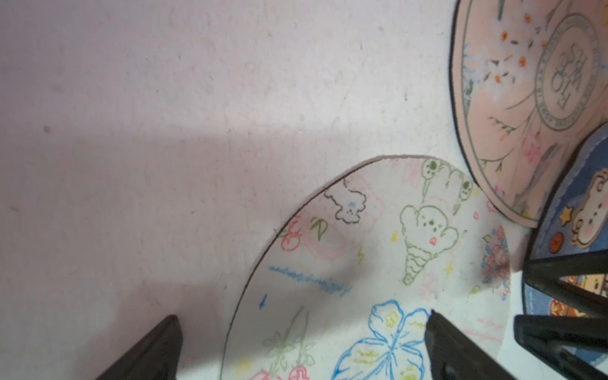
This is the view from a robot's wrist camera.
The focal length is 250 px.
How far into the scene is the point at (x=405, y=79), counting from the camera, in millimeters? 117mm
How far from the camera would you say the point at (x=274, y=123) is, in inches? 3.9in
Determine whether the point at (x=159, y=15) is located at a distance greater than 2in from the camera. yes
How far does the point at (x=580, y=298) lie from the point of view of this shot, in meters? 0.138m
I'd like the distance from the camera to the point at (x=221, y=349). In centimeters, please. 10.4cm
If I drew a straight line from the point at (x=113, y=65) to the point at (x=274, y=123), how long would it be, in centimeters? 5.5cm
